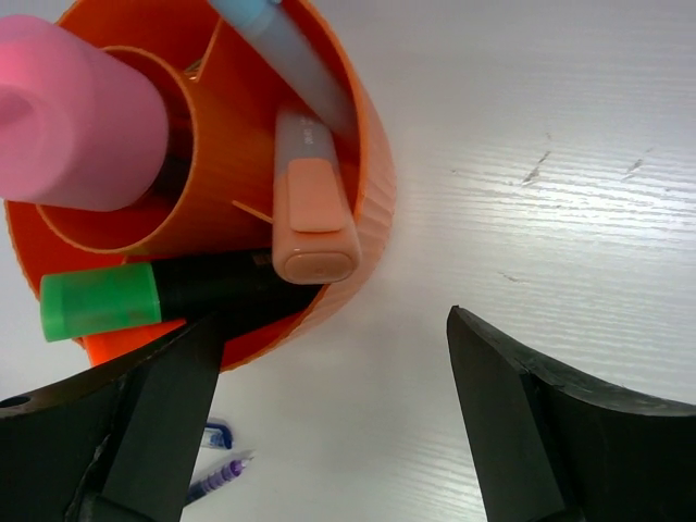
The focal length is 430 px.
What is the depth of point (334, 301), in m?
0.15
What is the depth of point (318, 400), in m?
0.24
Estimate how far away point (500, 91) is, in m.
0.21
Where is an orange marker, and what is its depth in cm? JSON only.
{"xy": [315, 236], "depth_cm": 11.3}
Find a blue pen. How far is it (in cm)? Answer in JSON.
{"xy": [262, 22], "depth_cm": 11.6}
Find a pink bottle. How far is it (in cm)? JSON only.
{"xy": [85, 125], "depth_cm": 9.6}
